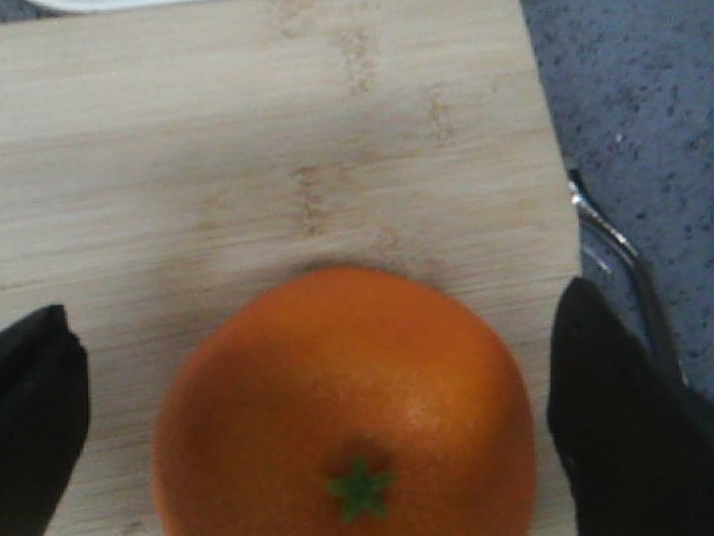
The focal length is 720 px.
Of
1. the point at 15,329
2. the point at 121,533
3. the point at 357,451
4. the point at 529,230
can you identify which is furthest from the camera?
the point at 529,230

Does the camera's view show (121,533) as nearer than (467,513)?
No

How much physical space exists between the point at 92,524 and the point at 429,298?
96 mm

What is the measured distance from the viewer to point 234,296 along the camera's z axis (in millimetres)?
182

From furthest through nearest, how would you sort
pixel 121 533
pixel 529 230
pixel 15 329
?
pixel 529 230, pixel 121 533, pixel 15 329

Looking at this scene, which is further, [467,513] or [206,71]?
[206,71]

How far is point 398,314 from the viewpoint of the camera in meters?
0.14

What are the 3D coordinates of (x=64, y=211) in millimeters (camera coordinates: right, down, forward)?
(-74, -14, 181)

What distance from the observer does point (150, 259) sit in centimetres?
18.1

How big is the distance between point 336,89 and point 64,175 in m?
0.07

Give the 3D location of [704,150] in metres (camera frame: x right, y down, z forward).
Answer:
(0.105, -0.036, 0.220)

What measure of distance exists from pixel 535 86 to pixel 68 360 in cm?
14.8

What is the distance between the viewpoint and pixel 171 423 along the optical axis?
137mm

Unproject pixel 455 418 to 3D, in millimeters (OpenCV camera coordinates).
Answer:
(17, 26, 128)

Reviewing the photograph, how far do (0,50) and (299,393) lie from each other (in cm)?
12.8

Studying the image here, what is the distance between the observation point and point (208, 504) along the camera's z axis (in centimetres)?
12.7

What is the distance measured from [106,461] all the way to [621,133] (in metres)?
0.17

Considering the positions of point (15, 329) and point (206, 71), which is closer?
point (15, 329)

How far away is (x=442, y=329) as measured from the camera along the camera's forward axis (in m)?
0.14

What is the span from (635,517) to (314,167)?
0.405 feet

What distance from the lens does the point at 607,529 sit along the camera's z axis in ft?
0.31

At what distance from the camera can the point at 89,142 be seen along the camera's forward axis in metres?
0.18

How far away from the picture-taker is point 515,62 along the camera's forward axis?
0.655ft
